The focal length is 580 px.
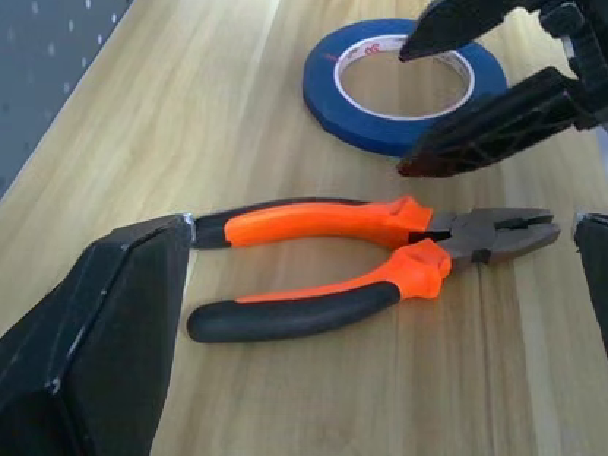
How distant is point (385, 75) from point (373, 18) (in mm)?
62

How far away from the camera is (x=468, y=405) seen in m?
0.207

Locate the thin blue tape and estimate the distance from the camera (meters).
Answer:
(386, 84), 0.327 meters

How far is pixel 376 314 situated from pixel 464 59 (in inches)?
6.85

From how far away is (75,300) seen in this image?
0.233ft

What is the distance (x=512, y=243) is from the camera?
0.766ft

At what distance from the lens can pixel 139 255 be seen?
0.080 metres

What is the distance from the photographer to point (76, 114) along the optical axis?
1.035 feet

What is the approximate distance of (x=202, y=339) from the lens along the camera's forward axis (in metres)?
0.220

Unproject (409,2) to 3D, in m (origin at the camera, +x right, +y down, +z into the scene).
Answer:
(0.073, -0.157, 0.384)

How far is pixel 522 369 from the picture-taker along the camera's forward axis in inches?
8.47

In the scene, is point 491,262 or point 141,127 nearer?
point 491,262

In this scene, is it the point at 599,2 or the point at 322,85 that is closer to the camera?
the point at 599,2

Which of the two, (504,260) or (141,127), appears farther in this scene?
(141,127)

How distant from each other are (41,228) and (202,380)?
11.0 centimetres

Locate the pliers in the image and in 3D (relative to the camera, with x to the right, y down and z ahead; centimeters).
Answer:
[418, 269], at (4.4, 1.6, 22.0)

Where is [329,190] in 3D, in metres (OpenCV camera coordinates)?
(0.012, -0.018, 0.275)

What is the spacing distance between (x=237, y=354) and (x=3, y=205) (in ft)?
0.455

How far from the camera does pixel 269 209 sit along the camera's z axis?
247 millimetres
